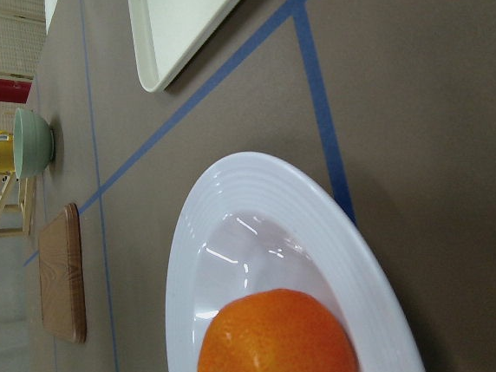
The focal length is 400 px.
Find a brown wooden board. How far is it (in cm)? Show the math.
Position in the image: (63, 307)
Edges: (57, 216), (65, 339)
Span in the image = √((65 − 57)² + (339 − 216)²) = 123 px
True span ≈ 20.2 cm
Distance = focal length × true span ÷ span in the image = 400 × 20.2 ÷ 123 = 65.7 cm
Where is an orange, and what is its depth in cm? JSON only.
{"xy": [275, 340], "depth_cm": 15.4}
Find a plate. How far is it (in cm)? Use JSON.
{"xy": [260, 227], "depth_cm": 20.9}
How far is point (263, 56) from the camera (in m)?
0.246
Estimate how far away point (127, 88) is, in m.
0.441
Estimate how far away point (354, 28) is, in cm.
19.0
